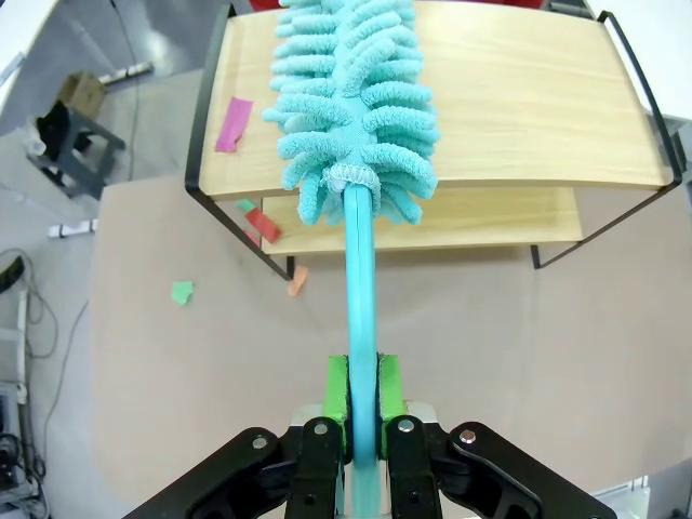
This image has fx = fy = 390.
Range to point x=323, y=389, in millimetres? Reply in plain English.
About 571mm.
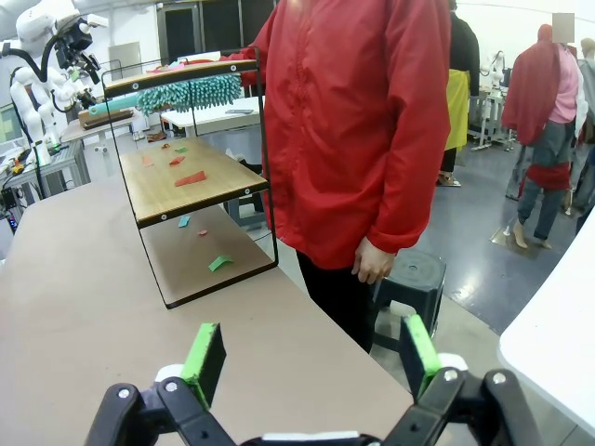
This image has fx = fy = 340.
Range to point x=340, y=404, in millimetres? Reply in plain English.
About 353mm.
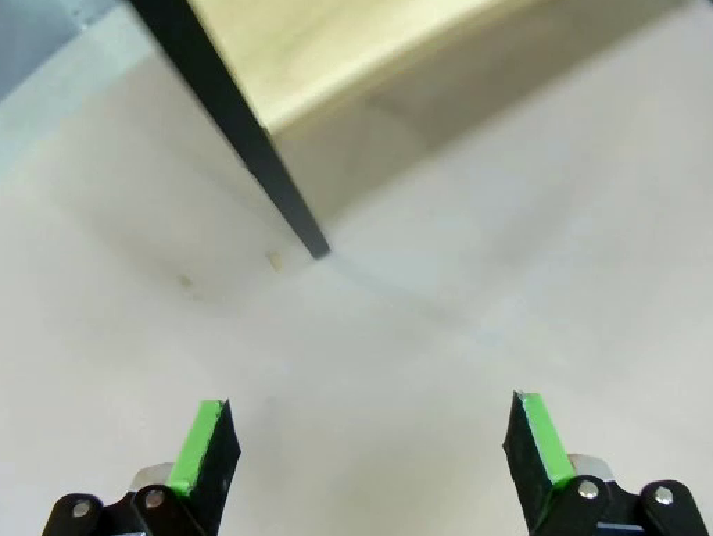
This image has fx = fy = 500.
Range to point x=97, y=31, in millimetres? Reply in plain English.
About 1400mm.
